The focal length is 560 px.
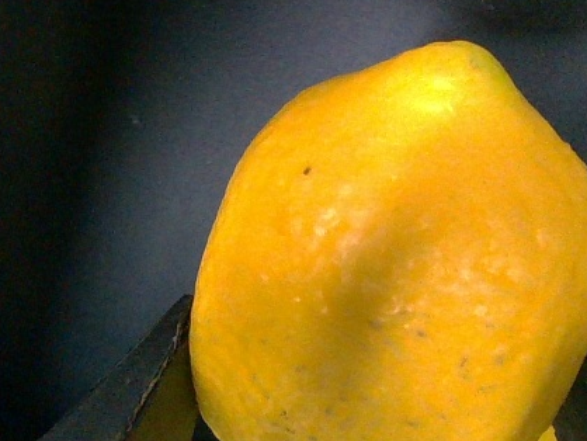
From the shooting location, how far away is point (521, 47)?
0.124 metres

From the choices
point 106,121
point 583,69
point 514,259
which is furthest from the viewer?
point 106,121

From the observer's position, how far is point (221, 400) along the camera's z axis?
80 millimetres

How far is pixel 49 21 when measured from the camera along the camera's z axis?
166 millimetres

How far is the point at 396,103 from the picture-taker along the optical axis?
2.75 inches

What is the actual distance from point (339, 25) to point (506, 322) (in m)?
0.097

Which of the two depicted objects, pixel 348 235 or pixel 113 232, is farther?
pixel 113 232

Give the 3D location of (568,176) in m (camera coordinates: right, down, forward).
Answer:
(0.036, -0.006, 0.071)

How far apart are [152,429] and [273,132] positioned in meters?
0.042

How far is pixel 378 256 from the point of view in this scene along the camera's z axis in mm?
66

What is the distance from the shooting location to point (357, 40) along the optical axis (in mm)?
138

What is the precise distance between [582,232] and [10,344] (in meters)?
0.205

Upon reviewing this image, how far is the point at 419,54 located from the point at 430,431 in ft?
0.164

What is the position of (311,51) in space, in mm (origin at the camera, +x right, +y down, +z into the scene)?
(5, -44, 143)

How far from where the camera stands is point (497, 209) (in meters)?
0.066

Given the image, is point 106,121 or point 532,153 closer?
point 532,153

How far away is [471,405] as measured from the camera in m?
0.069

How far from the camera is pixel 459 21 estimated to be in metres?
0.128

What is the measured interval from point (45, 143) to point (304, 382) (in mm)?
143

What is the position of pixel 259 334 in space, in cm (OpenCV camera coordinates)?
(-0.4, 1.5, 7.3)

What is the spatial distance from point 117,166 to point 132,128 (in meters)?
0.014

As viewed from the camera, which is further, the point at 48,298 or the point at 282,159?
the point at 48,298

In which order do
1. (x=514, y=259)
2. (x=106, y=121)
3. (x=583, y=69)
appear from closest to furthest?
(x=514, y=259), (x=583, y=69), (x=106, y=121)
